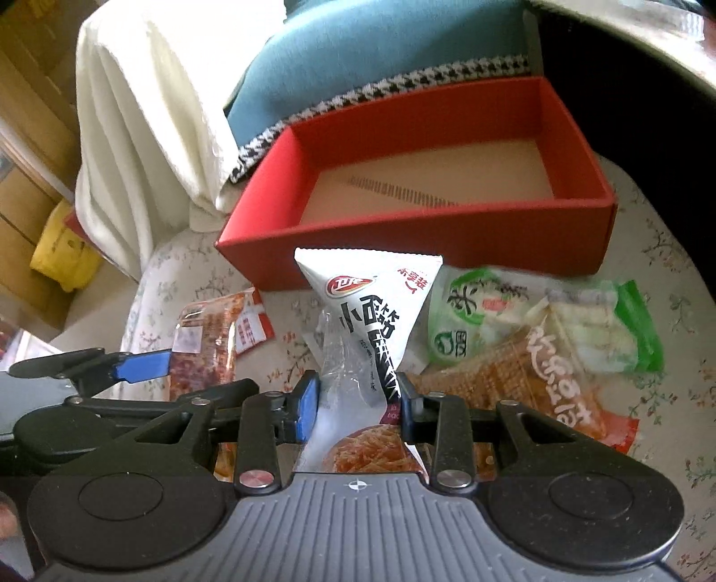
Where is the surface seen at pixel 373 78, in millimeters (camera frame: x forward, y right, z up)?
(297, 23, 237)

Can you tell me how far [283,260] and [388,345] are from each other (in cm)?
15.2

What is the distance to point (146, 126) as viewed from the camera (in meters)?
0.298

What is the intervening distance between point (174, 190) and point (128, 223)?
0.110 metres

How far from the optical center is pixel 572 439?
0.209ft

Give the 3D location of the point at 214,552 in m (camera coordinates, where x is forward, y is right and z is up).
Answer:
(0.037, -0.021, -0.037)

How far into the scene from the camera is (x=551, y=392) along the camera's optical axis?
14.6cm

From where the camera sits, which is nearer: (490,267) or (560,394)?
(560,394)

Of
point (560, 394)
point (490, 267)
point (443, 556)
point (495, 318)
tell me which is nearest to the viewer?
point (443, 556)

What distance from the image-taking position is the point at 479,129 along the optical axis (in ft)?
0.949

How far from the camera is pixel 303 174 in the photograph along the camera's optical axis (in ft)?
1.190

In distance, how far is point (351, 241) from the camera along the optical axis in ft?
0.703

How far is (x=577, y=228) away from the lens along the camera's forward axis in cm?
15.8

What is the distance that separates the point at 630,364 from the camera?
0.153 metres

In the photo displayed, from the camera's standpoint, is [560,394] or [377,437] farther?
[560,394]

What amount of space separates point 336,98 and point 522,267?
0.262 metres

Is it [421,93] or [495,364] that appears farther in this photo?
[421,93]

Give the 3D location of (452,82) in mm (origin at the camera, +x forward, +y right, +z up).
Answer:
(300, 111, 243)

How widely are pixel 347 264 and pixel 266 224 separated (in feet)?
0.624

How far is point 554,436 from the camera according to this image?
6.8 centimetres

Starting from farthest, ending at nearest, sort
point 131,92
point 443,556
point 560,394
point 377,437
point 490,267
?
point 131,92
point 490,267
point 560,394
point 377,437
point 443,556

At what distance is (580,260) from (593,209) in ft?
0.148

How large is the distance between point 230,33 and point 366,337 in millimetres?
443
